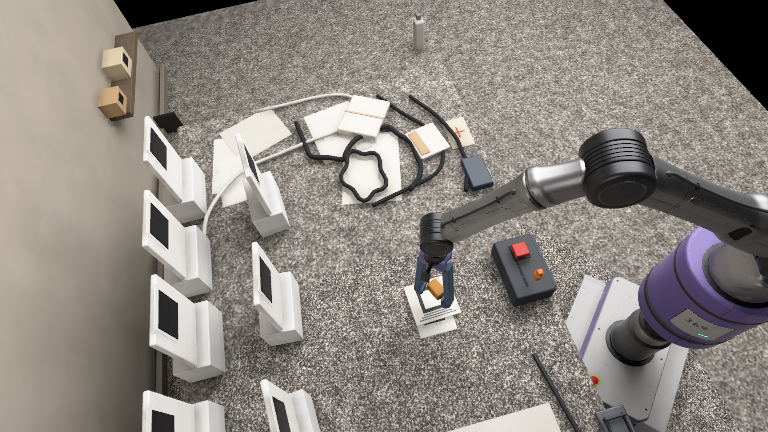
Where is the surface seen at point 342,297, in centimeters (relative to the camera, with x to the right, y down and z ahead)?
(-14.8, 29.1, 162.4)

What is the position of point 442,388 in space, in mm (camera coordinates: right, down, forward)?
(186, 547, 1443)

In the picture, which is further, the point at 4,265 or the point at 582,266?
the point at 582,266

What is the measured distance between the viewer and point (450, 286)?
1.35m

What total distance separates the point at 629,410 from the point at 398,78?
5.653ft

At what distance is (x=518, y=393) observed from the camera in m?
1.42

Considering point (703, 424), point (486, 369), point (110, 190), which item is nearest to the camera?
point (486, 369)

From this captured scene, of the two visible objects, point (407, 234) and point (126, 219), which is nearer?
point (407, 234)

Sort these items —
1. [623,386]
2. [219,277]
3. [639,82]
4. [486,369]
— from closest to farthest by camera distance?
[486,369], [219,277], [623,386], [639,82]

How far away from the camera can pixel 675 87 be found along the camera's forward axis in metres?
2.94

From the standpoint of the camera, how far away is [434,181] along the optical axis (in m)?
1.84

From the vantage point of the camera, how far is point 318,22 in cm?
355.2

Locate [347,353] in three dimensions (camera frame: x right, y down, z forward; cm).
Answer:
(-12.2, 46.0, 152.2)

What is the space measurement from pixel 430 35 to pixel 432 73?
1.39 metres

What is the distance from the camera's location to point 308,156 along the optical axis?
6.367ft

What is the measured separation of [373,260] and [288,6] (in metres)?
2.83

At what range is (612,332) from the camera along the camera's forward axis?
1938mm

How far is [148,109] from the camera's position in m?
3.01

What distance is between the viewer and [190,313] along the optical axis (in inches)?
57.19

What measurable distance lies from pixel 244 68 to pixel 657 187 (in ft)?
10.22

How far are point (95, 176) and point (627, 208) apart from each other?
9.035 ft

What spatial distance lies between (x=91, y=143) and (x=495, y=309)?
2033 millimetres
